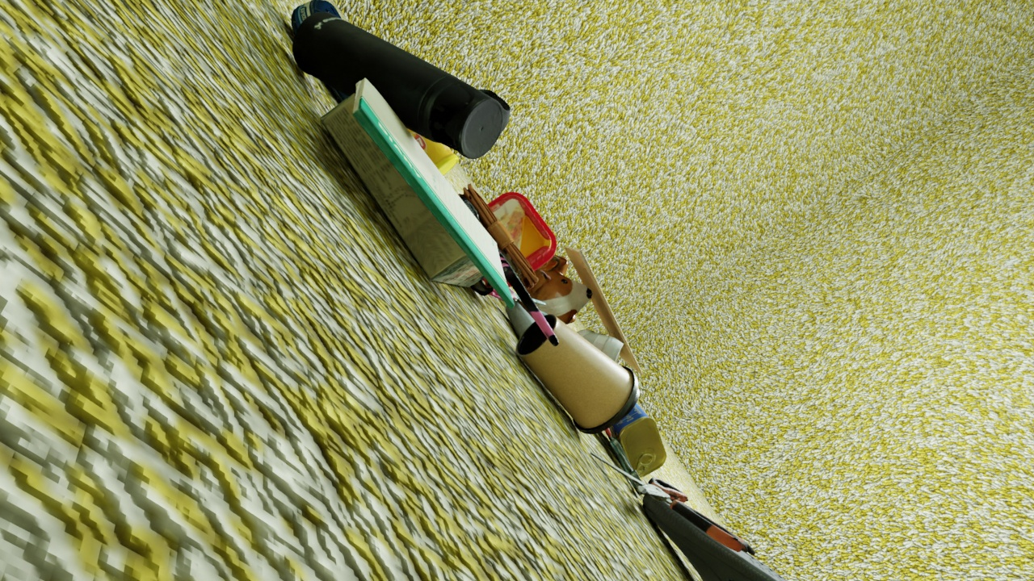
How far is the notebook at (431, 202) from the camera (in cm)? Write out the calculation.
Edges: (357, 93), (514, 295)
Physical size across the line of sight ~ 22.7 cm
Apparent size = sqrt((514 - 357)**2 + (295 - 93)**2) = 256 px
Focal length ~ 740 px
Depth = focal length * physical size / apparent size = 740 * 22.7 / 256 = 65.6 cm
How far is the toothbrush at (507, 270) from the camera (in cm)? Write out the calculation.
Edges: (474, 199), (553, 344)
Physical size across the line of sight ~ 17.3 cm
Apparent size = sqrt((553 - 474)**2 + (344 - 199)**2) = 165 px
Depth = focal length * physical size / apparent size = 740 * 17.3 / 165 = 77.6 cm
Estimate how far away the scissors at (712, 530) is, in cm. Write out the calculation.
Edges: (591, 453), (746, 551)
Physical size across the line of sight ~ 21.2 cm
Apparent size = sqrt((746 - 591)**2 + (551 - 453)**2) = 183 px
Depth = focal length * physical size / apparent size = 740 * 21.2 / 183 = 85.7 cm
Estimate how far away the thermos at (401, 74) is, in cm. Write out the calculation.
Edges: (294, 34), (497, 139)
Physical size across the line of sight ~ 22.9 cm
Apparent size = sqrt((497 - 294)**2 + (139 - 34)**2) = 229 px
Depth = focal length * physical size / apparent size = 740 * 22.9 / 229 = 74.0 cm
